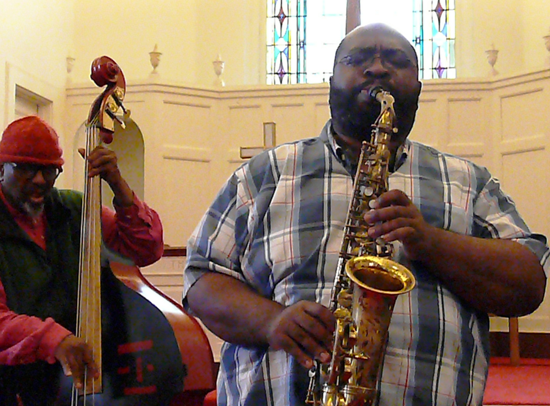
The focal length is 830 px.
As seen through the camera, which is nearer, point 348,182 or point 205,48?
point 348,182

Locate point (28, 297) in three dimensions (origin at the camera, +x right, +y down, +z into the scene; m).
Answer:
(-0.70, 0.27, 2.38)

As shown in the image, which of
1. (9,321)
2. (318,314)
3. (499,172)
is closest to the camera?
(318,314)

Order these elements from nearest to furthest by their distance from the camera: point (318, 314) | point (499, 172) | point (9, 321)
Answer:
1. point (318, 314)
2. point (9, 321)
3. point (499, 172)

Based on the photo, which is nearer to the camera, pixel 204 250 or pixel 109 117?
pixel 204 250

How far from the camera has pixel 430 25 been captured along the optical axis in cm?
876

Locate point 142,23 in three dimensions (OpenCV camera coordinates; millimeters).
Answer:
(-1356, -1842, 8558)

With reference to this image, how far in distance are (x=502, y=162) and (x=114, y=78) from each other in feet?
18.3

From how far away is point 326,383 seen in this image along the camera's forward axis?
4.41ft

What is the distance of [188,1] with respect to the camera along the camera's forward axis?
8725mm

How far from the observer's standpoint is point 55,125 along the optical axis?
25.4 ft

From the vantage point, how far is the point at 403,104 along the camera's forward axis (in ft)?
4.82

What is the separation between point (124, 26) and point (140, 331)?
21.9 ft

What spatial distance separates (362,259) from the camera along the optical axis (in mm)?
1386

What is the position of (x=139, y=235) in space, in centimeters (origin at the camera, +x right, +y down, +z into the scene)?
(-42, 10, 255)

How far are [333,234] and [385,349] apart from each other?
0.22 meters

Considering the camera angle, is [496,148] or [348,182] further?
[496,148]

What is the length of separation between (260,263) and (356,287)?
19 centimetres

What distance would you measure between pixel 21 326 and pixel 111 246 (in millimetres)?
470

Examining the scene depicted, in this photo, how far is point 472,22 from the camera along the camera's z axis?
8479mm

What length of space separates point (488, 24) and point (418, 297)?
24.6 ft

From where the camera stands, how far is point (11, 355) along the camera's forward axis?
2.16 metres

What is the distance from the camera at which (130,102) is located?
779cm
